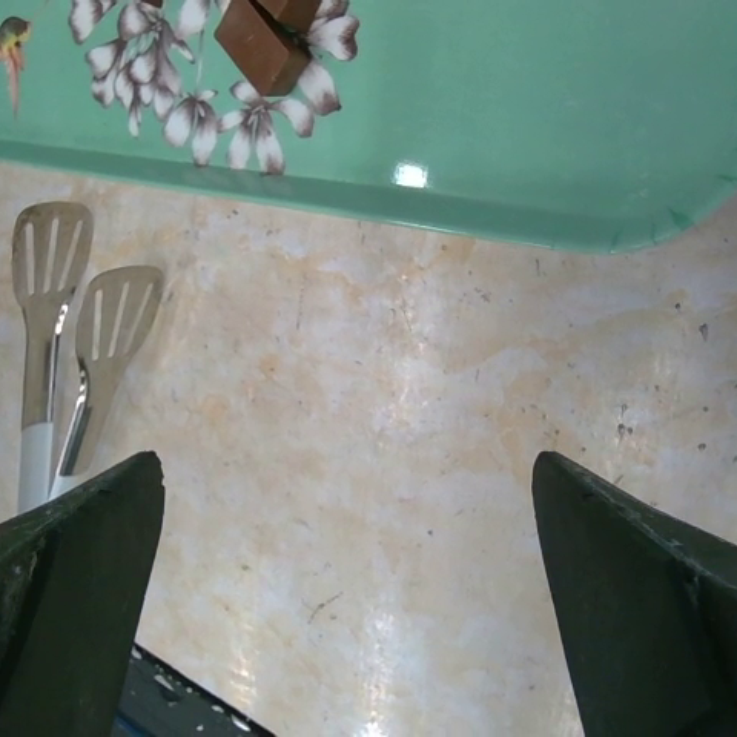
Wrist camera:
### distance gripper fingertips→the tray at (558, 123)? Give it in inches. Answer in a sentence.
The straight-line distance between the gripper tips and the tray at (558, 123) is 5.3 in.

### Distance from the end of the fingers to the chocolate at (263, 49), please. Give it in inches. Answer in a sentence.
From the fingertips, the distance to the chocolate at (263, 49) comes to 7.0 in.

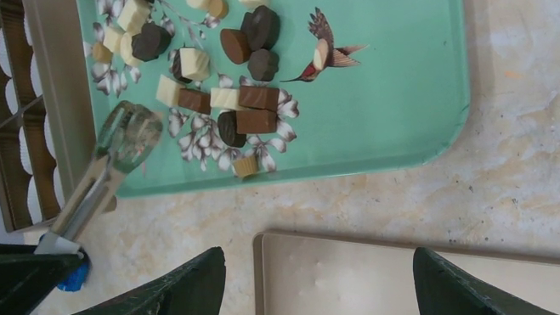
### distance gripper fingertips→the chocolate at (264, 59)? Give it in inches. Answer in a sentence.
The straight-line distance between the gripper tips and the chocolate at (264, 59) is 8.8 in.

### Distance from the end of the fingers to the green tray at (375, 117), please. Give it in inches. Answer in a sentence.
From the fingertips, the distance to the green tray at (375, 117) comes to 6.6 in.

